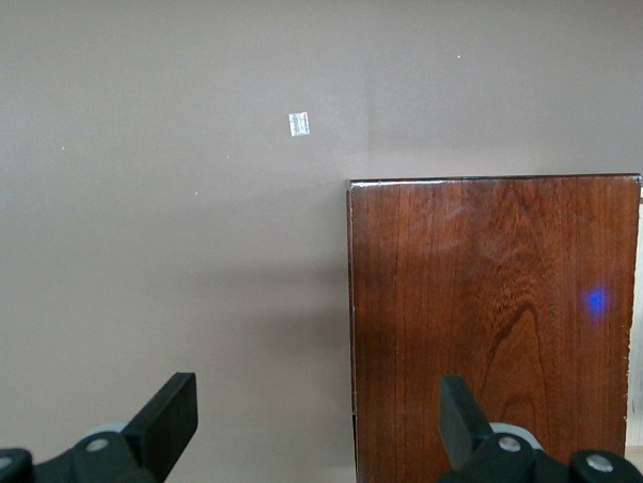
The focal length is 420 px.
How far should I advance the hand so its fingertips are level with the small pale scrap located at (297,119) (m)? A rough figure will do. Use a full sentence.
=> Projected onto the approach axis, the distance from the fingertips to the small pale scrap located at (297,119) comes to 0.40 metres.
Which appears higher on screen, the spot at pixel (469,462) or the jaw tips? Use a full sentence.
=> In the picture, the jaw tips appear higher than the spot at pixel (469,462).
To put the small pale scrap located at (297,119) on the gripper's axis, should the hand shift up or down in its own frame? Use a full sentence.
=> For pointing at the small pale scrap located at (297,119), the required vertical shift in the end effector's frame is up.
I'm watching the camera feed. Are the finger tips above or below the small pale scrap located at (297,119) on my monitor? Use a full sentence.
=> In the frame, the finger tips are below the small pale scrap located at (297,119).
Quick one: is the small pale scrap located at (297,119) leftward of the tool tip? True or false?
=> True
